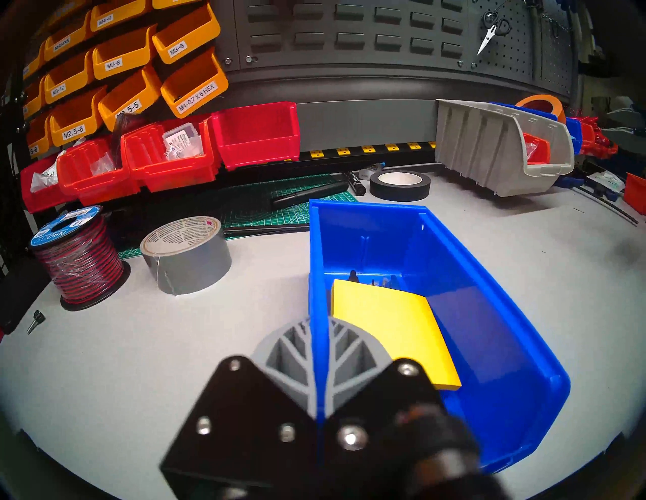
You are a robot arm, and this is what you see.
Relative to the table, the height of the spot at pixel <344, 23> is 28.8 cm.
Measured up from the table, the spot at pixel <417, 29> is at 29.1 cm.
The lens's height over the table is 16.7 cm.
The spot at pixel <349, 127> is 11.0 cm above the table.
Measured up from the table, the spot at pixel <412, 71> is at 20.8 cm.
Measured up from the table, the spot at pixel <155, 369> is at 0.0 cm.
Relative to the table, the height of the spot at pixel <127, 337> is 0.0 cm.
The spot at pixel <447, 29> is 30.2 cm above the table.
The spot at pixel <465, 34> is 30.0 cm above the table.
